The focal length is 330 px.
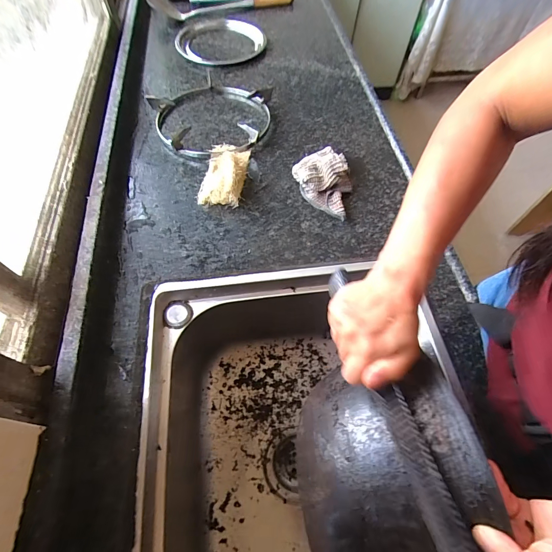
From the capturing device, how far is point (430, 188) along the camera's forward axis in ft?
1.05

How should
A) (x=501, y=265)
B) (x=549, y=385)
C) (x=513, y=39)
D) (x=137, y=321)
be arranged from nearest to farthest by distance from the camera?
(x=549, y=385) → (x=137, y=321) → (x=501, y=265) → (x=513, y=39)

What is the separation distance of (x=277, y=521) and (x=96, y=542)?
10.69 inches

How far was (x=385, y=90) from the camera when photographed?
207.5cm

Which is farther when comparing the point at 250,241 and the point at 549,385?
the point at 250,241

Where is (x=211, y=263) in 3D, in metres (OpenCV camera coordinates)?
(-0.097, -0.019, 0.492)

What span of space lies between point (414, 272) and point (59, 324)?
0.42 metres

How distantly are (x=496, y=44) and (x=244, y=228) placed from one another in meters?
2.27

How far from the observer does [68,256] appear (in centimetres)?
45.9

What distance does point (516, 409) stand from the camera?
0.33 m

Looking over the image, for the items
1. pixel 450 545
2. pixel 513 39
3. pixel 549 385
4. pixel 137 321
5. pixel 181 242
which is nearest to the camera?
pixel 450 545

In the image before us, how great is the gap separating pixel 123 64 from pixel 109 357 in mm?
651

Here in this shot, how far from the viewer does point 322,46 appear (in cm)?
83.0

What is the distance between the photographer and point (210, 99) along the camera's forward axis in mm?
713

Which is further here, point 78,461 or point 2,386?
point 78,461

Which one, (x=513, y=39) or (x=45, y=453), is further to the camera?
(x=513, y=39)

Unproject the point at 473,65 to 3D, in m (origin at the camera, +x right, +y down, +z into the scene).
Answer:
(1.159, -1.240, 1.929)

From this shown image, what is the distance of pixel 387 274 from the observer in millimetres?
322

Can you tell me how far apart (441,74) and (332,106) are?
1.65 meters

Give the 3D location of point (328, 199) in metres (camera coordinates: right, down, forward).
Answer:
(0.088, -0.128, 0.550)

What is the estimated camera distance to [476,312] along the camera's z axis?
403mm

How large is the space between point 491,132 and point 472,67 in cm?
221.4

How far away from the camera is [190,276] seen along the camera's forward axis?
479 millimetres
